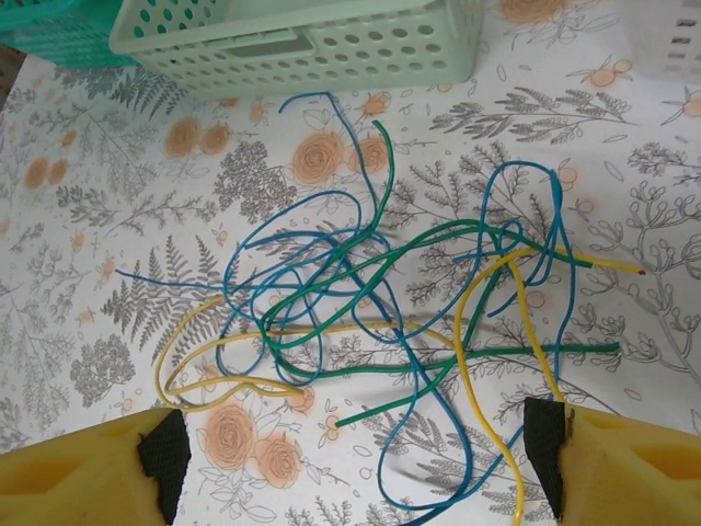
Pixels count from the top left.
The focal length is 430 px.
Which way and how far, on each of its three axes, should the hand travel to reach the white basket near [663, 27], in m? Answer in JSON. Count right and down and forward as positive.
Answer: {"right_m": 0.126, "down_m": -0.085, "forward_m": 0.126}
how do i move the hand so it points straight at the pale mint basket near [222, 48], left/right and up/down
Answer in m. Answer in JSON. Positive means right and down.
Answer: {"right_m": -0.082, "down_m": -0.081}
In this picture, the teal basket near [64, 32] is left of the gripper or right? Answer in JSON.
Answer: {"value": "left"}
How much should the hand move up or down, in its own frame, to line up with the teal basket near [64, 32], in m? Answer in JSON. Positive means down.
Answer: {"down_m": -0.097}
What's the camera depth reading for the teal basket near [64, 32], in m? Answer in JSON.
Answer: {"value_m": 0.356}
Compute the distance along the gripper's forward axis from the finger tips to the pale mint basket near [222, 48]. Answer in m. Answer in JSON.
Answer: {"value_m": 0.232}
